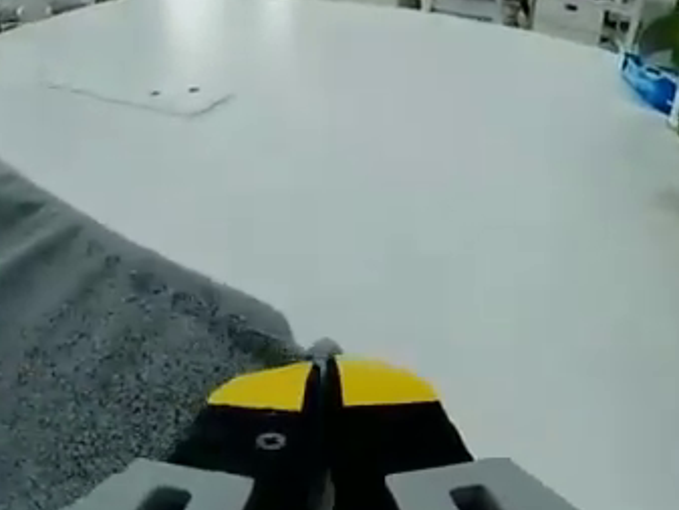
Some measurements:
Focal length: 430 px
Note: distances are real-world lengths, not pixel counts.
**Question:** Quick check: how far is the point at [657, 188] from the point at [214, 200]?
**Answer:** 30cm

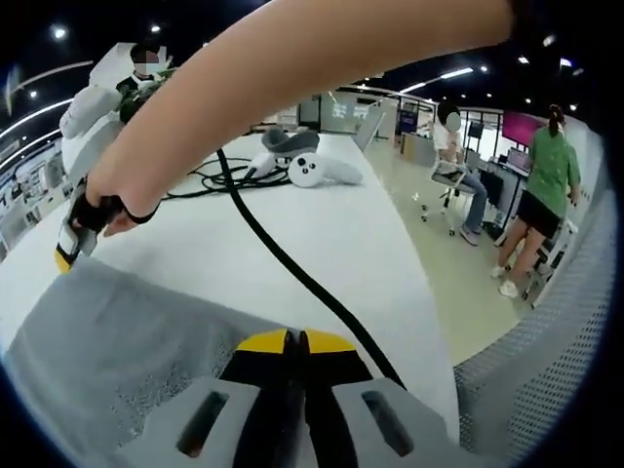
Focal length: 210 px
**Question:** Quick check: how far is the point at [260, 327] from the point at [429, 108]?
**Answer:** 672cm

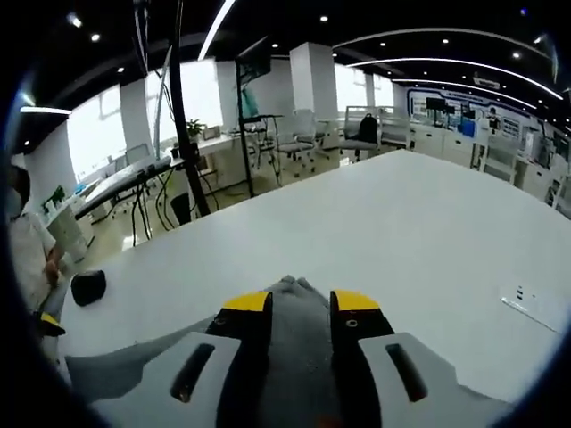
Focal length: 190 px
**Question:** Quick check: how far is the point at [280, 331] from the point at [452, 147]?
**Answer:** 248cm

